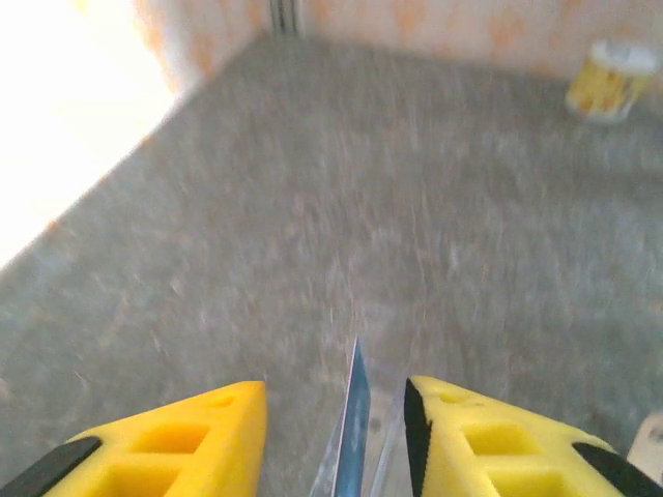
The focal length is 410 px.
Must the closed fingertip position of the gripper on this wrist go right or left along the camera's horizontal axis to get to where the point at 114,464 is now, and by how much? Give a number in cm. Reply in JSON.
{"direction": "left", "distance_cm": 3.3}

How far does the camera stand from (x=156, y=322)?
32.6 centimetres

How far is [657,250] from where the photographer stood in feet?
1.21

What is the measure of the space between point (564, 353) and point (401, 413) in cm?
13.6

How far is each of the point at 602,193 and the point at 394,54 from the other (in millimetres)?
343

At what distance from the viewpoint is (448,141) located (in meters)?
0.47

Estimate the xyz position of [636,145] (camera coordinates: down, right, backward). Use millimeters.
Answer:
(-119, 353, -459)

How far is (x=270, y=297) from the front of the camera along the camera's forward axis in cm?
34.0

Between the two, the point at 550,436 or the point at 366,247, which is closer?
the point at 550,436

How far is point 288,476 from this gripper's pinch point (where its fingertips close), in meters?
0.20

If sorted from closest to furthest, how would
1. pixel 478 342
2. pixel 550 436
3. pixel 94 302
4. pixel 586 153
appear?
pixel 550 436 < pixel 478 342 < pixel 94 302 < pixel 586 153

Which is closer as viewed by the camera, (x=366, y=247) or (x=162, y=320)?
(x=162, y=320)

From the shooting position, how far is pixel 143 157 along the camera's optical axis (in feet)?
1.49

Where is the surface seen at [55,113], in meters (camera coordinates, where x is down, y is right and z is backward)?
(-0.126, -0.252, -0.375)

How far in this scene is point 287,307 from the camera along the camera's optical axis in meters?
0.33

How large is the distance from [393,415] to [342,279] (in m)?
0.12

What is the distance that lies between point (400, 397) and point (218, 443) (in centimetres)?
24.3

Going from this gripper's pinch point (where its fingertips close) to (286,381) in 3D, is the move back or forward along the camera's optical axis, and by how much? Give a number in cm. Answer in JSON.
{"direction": "forward", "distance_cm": 20.2}

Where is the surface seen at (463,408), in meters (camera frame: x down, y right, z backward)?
(0.029, 0.025, -0.074)

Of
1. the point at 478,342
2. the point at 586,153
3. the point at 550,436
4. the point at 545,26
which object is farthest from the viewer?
the point at 545,26

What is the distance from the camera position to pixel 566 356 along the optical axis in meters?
0.31

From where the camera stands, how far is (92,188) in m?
0.42

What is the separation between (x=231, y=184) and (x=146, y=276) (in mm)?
129

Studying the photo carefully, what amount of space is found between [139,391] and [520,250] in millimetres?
337

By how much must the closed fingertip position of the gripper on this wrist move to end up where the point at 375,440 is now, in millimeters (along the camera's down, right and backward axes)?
(92, 31, -176)

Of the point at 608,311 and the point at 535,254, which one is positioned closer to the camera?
the point at 608,311

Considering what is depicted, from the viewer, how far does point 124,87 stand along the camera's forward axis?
43.8 centimetres
